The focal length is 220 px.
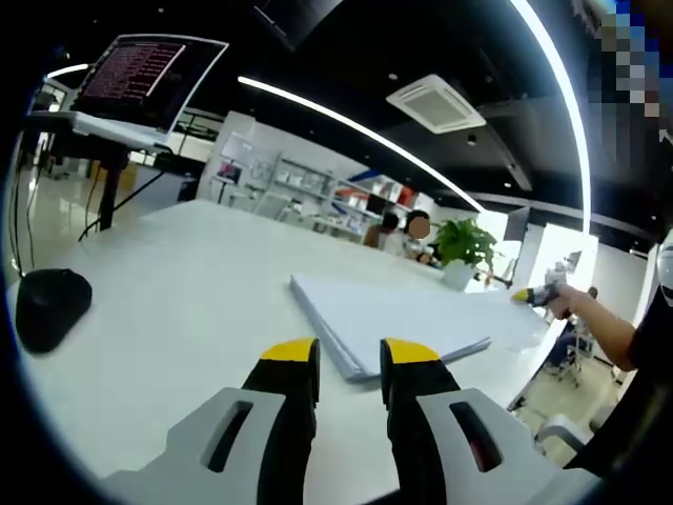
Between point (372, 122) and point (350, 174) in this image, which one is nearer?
point (372, 122)

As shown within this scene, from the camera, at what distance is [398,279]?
2.258 ft

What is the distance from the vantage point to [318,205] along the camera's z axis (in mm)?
5474

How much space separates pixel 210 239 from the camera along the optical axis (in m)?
0.40

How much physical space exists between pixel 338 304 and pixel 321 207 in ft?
17.54

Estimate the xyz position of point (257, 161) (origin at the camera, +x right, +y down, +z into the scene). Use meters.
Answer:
(-2.133, -1.989, 4.685)

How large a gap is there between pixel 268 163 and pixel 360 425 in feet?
17.90

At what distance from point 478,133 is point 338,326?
138.25 inches

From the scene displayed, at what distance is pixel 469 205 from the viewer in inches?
216.97

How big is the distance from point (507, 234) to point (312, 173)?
4.52m

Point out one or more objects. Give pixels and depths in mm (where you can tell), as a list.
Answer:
- stand [111,183]
- white table [189,295]: 189 mm
- single sheet [494,321]
- plant [463,244]: 879 mm

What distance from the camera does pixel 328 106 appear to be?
3236 millimetres

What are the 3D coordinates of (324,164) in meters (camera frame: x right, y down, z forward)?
(-0.583, -2.048, 5.345)

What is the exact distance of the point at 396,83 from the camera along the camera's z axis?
7.224ft

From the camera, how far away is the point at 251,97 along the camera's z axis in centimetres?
345.7

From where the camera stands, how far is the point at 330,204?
5.51 metres

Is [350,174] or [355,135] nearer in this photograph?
[355,135]

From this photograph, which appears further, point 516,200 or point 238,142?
point 516,200
